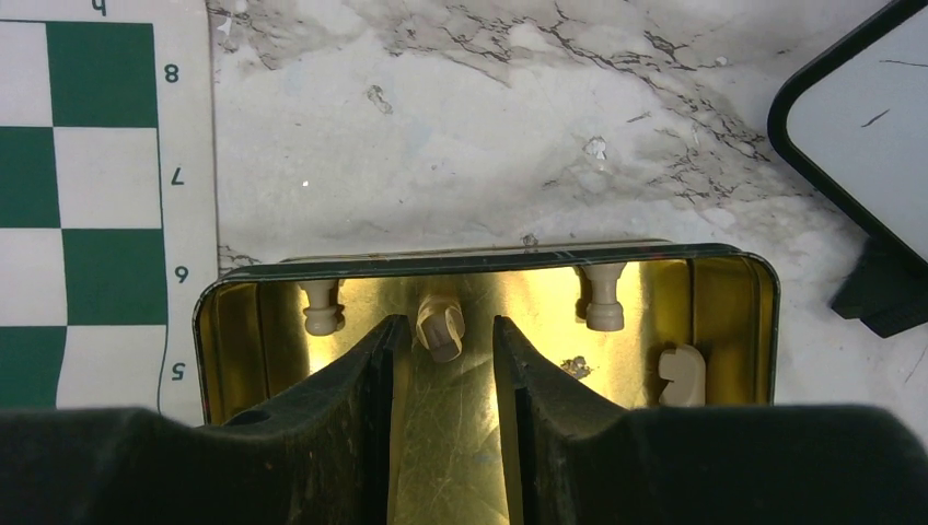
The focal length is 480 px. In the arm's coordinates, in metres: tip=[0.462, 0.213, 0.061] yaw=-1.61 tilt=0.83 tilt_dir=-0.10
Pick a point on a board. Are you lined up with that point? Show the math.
Board: at (107, 185)
Going straight down, the gripper lands at: (450, 325)
Error right in the picture: about -0.126 m
Error up in the picture: about 0.049 m
Picture right, in the arm's axes = (cos(yaw), sin(yaw)) = (cos(-1.61), sin(-1.61)) = (-0.039, -0.999)
Picture up, in the arm's axes = (-sin(yaw), cos(yaw)) = (0.999, -0.039)
Move = error right * picture right + error up * picture up = -0.126 * (-0.039, -0.999) + 0.049 * (0.999, -0.039) = (0.054, 0.124) m
Target = tip + move = (0.462, 0.213) + (0.054, 0.124) = (0.516, 0.337) m
Length of the move = sqrt(0.054^2 + 0.124^2) = 0.135 m
Lined up (within 0.02 m)? 0.135 >= 0.02, so no
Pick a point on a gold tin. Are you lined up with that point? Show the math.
Gold tin: at (697, 289)
Going straight down, the gripper lands at: (450, 325)
Error right in the picture: about 0.098 m
Error up in the picture: about 0.007 m
Picture right, in the arm's axes = (cos(yaw), sin(yaw)) = (cos(-1.61), sin(-1.61)) = (-0.039, -0.999)
Picture up, in the arm's axes = (-sin(yaw), cos(yaw)) = (0.999, -0.039)
Move = error right * picture right + error up * picture up = 0.098 * (-0.039, -0.999) + 0.007 * (0.999, -0.039) = (0.003, -0.098) m
Target = tip + move = (0.462, 0.213) + (0.003, -0.098) = (0.465, 0.115) m
Length of the move = sqrt(0.003^2 + (-0.098)^2) = 0.098 m
Lined up (within 0.02 m)? 0.098 >= 0.02, so no
